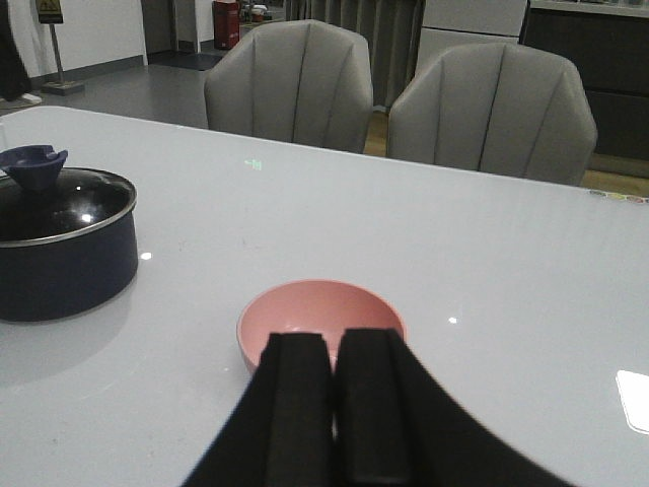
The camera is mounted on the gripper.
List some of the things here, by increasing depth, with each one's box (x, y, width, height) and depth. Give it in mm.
- dark blue cooking pot: [0, 145, 138, 177]; 444 mm
- pink bowl: [237, 280, 169, 91]; 462 mm
- gray chair: [387, 44, 210, 141]; 1236 mm
- gray chair: [205, 20, 167, 133]; 1414 mm

